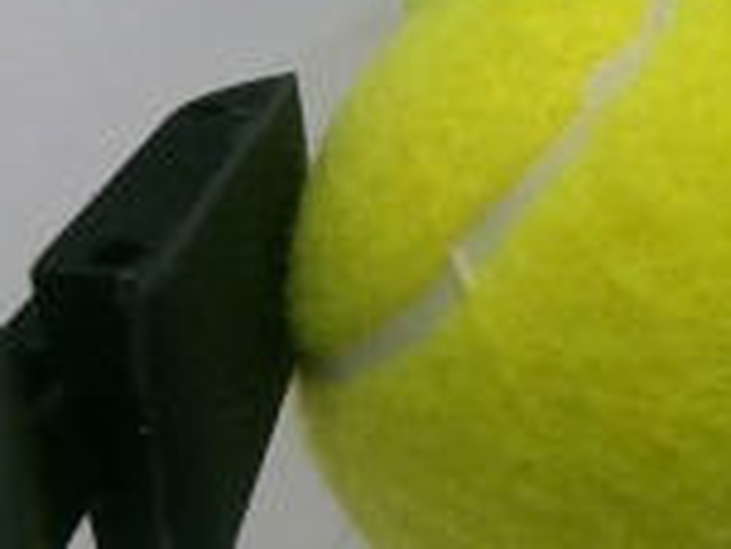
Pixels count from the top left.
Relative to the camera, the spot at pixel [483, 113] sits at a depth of 3 inches.
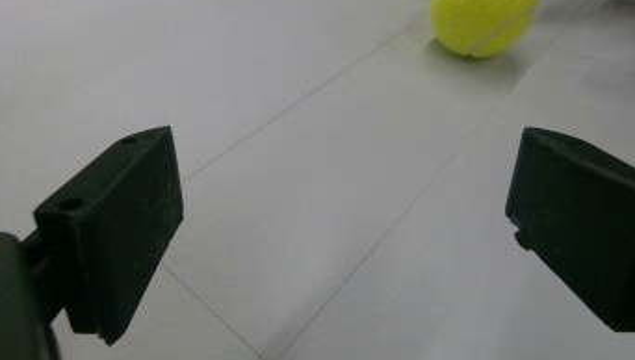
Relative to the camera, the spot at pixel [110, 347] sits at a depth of 5 inches.
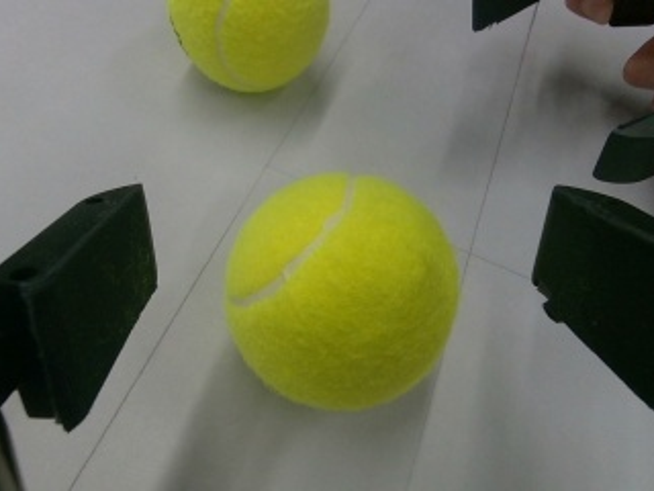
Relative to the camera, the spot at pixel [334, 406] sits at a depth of 4 inches.
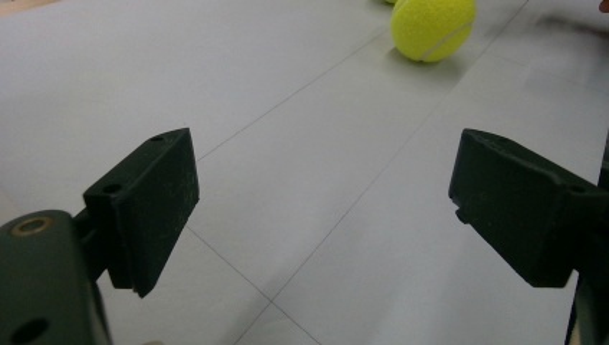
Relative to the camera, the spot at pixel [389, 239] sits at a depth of 6 inches.
